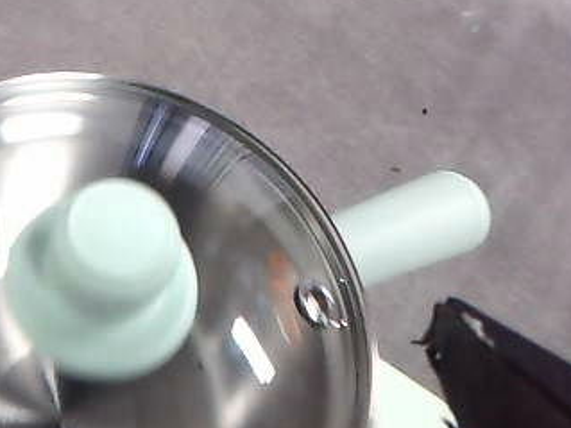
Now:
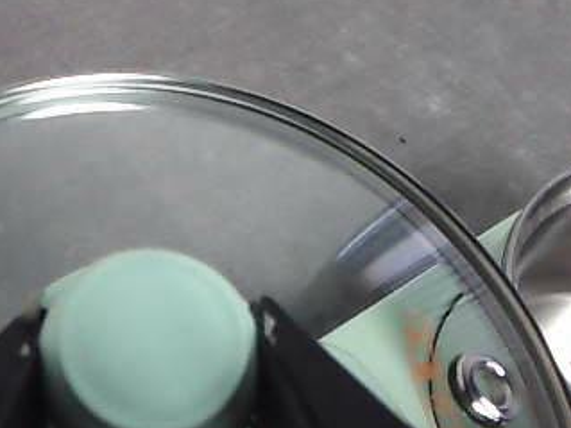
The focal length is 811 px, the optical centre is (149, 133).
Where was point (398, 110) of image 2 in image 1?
out of view
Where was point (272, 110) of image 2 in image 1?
moved
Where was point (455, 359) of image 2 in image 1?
moved
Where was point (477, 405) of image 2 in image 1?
moved
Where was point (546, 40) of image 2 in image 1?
out of view
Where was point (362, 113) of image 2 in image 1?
out of view
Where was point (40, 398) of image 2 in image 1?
on the gripper
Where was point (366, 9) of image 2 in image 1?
out of view
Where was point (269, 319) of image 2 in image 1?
on the gripper
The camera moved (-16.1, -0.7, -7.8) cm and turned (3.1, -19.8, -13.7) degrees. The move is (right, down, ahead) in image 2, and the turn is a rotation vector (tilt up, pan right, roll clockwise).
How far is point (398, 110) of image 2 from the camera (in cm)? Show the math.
Match in image 1: out of view, so can't triangulate
Depth ≈ 52.8 cm
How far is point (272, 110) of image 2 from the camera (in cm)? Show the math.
Match in image 1: it moved, so can't triangulate
Depth ≈ 18.3 cm
